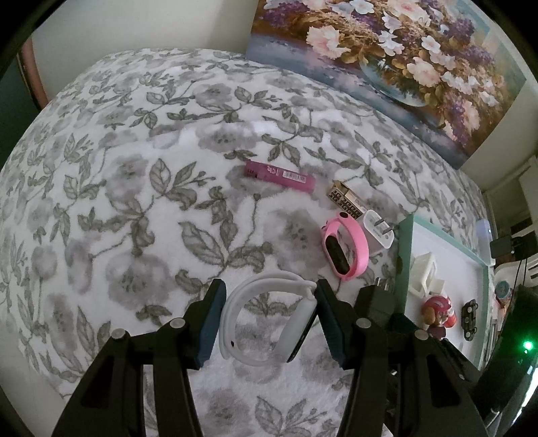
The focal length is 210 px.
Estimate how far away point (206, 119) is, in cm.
24.6
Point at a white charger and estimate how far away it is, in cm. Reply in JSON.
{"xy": [380, 234], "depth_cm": 18.5}
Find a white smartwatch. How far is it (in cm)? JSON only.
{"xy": [275, 281], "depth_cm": 12.5}
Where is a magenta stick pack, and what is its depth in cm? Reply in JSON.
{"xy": [266, 172], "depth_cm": 21.9}
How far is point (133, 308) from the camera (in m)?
0.16
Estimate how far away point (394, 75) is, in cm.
26.5
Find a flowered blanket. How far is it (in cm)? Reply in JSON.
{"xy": [127, 201], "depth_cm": 18.8}
